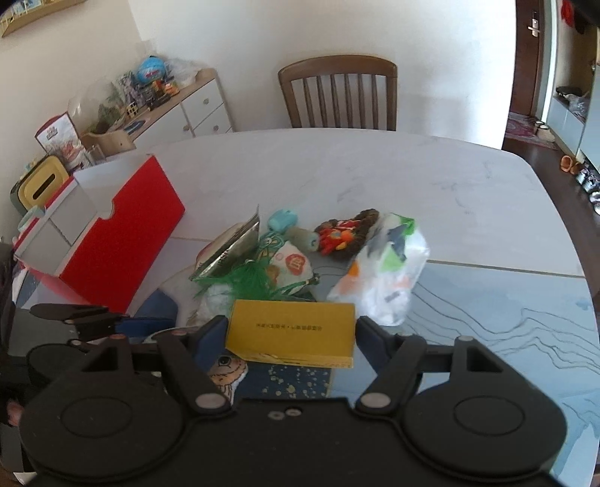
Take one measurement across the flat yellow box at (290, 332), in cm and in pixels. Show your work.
Actual span ≈ 3.2 cm
Edge pixels: (288, 364), (293, 301)
Span in pixels = √((293 - 288)² + (364 - 301)²) = 63 px
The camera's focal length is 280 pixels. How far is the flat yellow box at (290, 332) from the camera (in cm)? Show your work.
Depth = focal length · actual span / span in pixels = 280 · 3.2 / 63 = 14.2 cm
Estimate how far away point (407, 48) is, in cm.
79.1
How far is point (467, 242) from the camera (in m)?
0.282
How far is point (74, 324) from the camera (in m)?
0.163
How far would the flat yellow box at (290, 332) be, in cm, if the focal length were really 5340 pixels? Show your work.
Depth = focal length · actual span / span in pixels = 5340 · 3.2 / 63 = 271.2 cm
